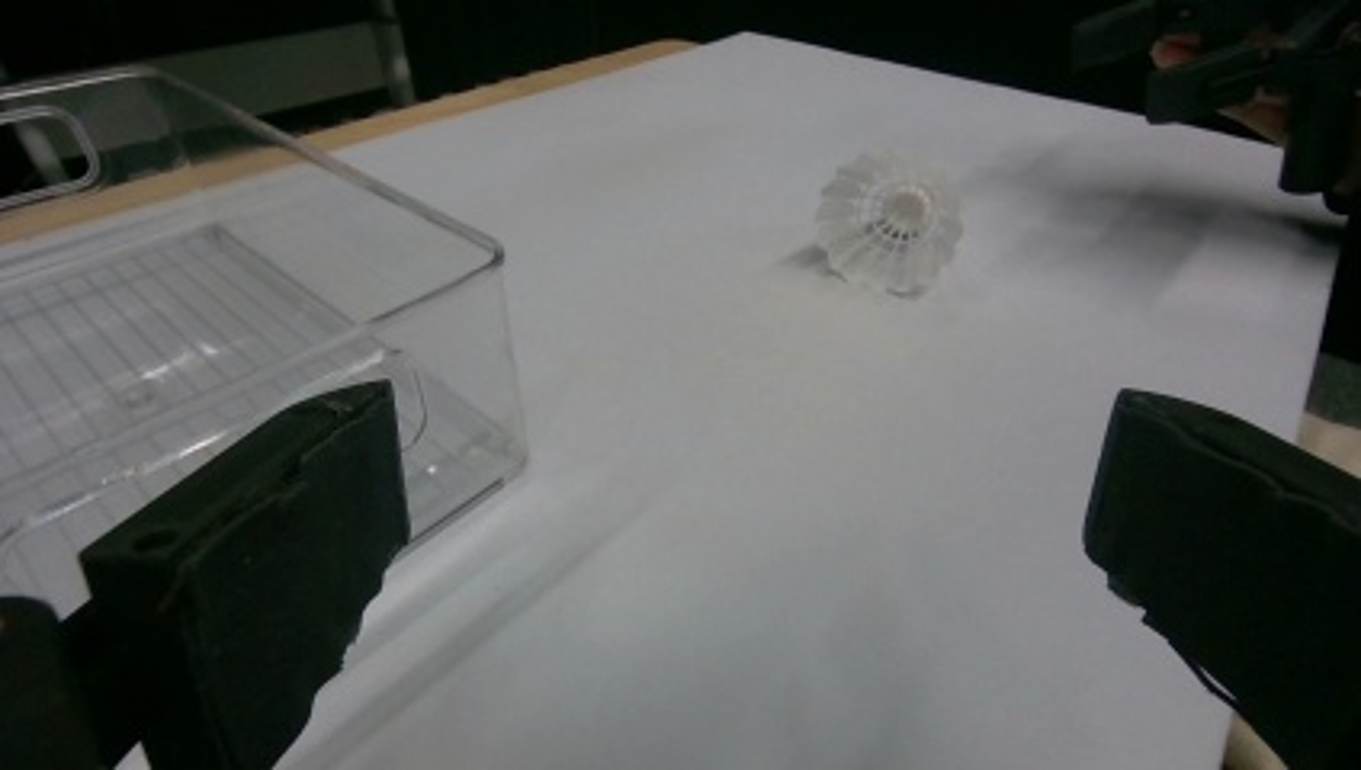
A gripper closing on the white plastic shuttlecock needs an opening of about 6 cm.
Seen from the camera, the white plastic shuttlecock lies at a depth of 31 cm.
